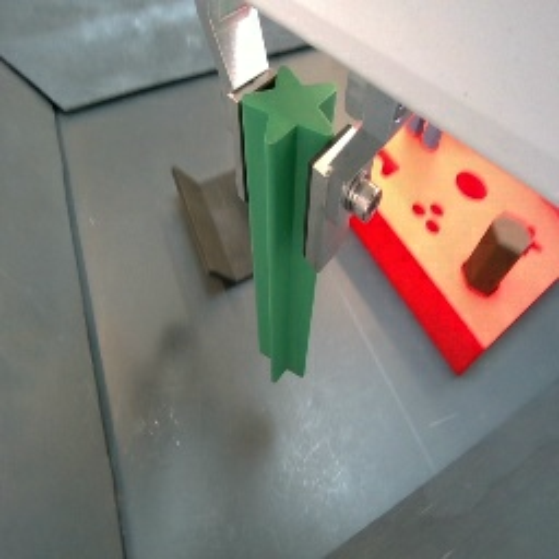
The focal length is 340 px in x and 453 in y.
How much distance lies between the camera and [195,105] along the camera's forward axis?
0.49m

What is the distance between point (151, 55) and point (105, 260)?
0.855 feet

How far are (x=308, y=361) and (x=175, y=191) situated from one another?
0.23m

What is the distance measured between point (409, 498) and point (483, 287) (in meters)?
0.16

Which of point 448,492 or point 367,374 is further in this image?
point 367,374

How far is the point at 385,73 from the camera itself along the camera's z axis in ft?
0.23

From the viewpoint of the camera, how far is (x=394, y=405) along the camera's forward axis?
1.040ft

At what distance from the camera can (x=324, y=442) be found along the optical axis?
11.81 inches

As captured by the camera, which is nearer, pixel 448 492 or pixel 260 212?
pixel 260 212

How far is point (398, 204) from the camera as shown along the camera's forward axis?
1.179 feet

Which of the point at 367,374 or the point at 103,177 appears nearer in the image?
the point at 367,374

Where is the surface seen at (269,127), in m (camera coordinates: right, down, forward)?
(-0.001, -0.040, 0.121)

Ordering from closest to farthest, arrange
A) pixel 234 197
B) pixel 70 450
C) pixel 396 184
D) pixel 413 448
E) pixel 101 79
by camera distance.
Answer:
pixel 70 450 < pixel 413 448 < pixel 396 184 < pixel 234 197 < pixel 101 79

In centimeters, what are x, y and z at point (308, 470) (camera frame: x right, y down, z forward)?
(3.0, 12.2, 28.9)

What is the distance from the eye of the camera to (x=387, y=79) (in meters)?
0.07

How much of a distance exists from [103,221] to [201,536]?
0.911 ft

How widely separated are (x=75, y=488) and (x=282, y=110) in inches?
9.90

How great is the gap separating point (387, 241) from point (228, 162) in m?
0.22

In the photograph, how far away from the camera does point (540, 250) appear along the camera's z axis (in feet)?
1.13

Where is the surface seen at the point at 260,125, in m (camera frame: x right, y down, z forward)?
(-0.005, -0.043, 0.128)

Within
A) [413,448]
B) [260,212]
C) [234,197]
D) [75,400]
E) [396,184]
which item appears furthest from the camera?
[234,197]

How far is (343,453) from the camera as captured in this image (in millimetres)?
297

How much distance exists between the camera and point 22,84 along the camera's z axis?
1.448ft
